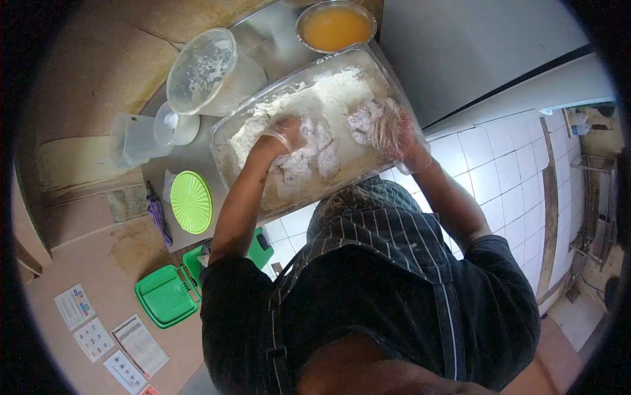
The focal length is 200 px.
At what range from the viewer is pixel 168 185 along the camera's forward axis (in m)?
0.734

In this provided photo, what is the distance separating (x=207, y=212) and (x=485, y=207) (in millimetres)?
1955

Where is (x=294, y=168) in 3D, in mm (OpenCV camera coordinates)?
(-55, -73, 515)

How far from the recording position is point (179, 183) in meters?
0.708

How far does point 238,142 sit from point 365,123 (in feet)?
1.347

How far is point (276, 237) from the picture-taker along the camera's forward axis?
1554 mm

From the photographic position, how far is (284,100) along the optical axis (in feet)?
1.739

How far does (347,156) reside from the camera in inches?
21.54

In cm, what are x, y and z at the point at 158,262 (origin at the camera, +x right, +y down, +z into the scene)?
(-131.9, 53.3, 125.5)

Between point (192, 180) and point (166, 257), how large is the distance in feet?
3.709

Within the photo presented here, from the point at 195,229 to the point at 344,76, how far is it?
78.7 centimetres

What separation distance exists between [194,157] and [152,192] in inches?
13.55

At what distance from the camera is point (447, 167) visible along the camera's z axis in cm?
134.4

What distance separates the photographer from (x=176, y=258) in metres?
1.303

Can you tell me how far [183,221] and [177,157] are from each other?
0.278 metres

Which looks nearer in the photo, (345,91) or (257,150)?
(257,150)

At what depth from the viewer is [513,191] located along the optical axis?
1162 millimetres

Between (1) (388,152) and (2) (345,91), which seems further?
(2) (345,91)

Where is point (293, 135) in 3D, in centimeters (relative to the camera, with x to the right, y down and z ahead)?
(-4.6, -12.5, 39.7)

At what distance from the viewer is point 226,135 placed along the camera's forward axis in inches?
22.82
